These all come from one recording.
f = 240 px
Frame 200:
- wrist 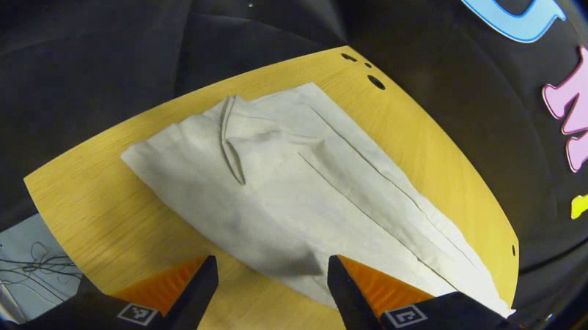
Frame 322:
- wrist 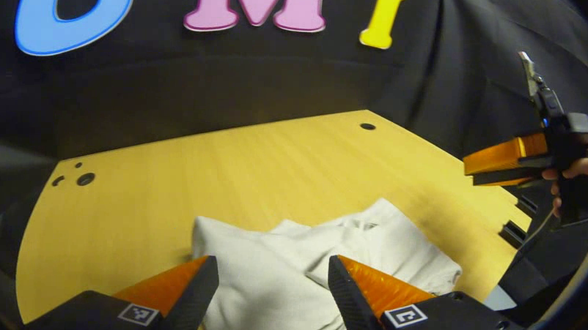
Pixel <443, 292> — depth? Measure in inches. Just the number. 8
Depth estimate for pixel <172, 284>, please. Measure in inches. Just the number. 3
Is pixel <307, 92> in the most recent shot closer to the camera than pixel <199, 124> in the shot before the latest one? no
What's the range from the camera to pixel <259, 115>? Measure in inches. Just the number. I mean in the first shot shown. 10
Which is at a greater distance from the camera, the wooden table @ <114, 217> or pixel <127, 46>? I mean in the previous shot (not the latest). pixel <127, 46>
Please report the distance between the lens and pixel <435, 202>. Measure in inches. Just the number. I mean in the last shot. 17
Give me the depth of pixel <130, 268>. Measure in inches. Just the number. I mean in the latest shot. 10
